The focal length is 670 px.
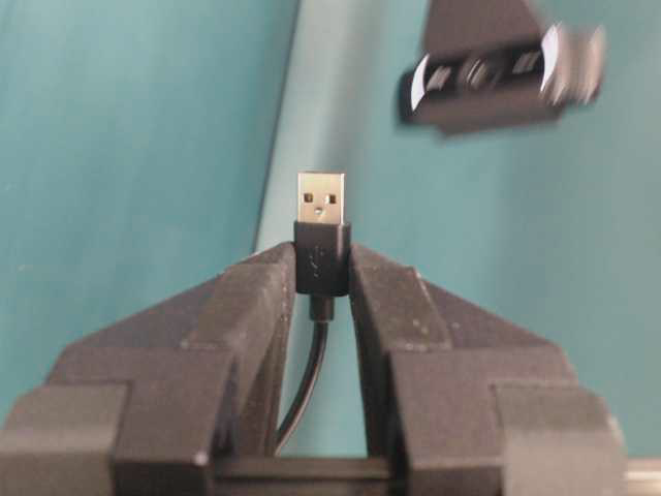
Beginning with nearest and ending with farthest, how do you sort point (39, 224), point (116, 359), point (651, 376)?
point (116, 359)
point (39, 224)
point (651, 376)

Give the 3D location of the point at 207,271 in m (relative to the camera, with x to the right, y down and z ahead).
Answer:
(-0.089, 0.010, 0.504)

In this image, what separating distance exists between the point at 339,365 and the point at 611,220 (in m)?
0.258

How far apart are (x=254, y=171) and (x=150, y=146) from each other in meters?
0.132

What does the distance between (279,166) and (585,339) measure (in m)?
0.292

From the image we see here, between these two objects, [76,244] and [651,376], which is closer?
[76,244]

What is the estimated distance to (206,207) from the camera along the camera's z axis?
0.491 meters

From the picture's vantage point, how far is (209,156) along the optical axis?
1.595 ft

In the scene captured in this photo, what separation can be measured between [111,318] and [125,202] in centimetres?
7.2

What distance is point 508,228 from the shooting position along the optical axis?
23.02 inches

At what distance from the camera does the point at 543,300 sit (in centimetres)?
56.5

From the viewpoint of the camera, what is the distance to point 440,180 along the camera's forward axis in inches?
23.89

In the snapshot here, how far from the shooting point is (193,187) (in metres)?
0.474

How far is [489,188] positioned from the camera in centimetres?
59.4

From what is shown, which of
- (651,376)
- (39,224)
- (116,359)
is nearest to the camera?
(116,359)

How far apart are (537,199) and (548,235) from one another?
1.27 inches

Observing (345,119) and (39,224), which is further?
(345,119)

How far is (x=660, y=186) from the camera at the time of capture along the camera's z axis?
53.8 cm

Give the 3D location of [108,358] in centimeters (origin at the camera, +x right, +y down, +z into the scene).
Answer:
(-2.5, 1.2, 7.8)

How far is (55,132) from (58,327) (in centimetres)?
10.7

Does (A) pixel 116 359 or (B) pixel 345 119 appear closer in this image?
(A) pixel 116 359

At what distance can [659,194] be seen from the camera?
1.763ft

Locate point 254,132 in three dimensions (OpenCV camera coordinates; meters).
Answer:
(-0.057, -0.100, 0.538)
